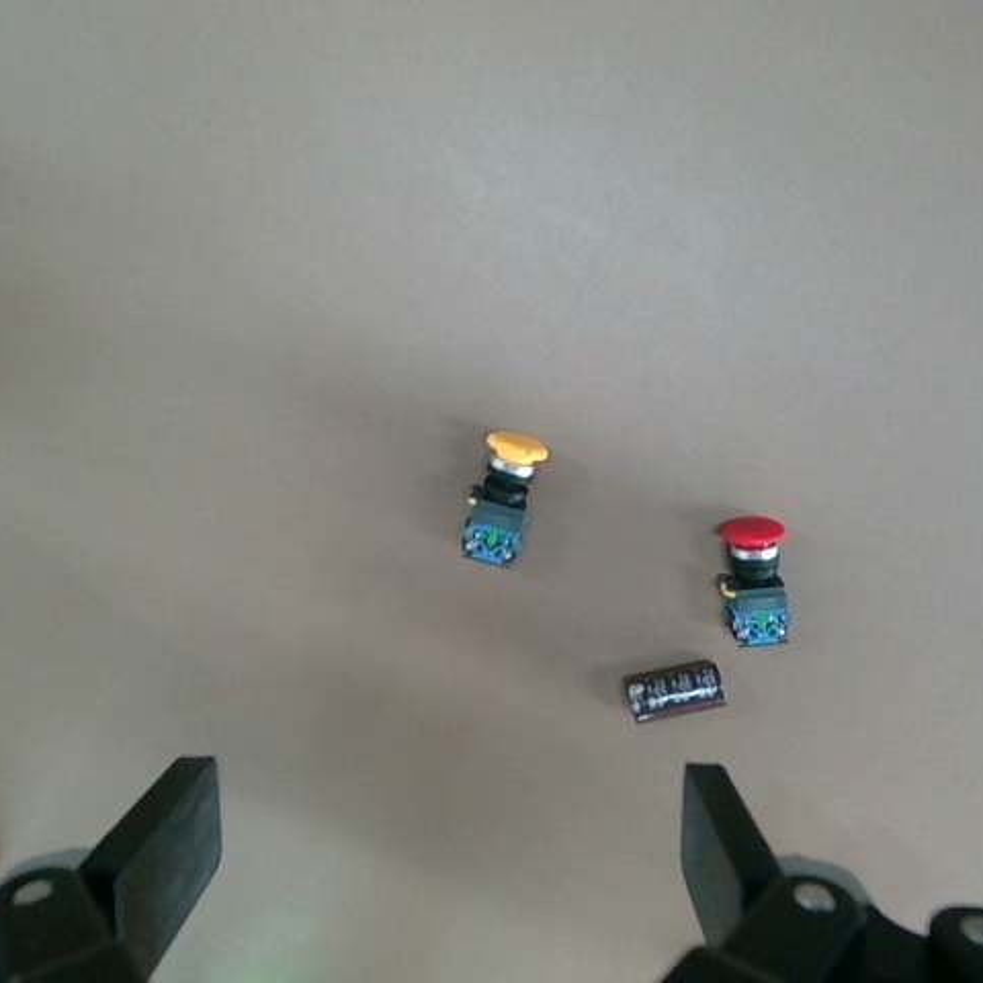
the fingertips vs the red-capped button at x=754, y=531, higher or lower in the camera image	lower
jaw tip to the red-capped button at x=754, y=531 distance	37.2 cm
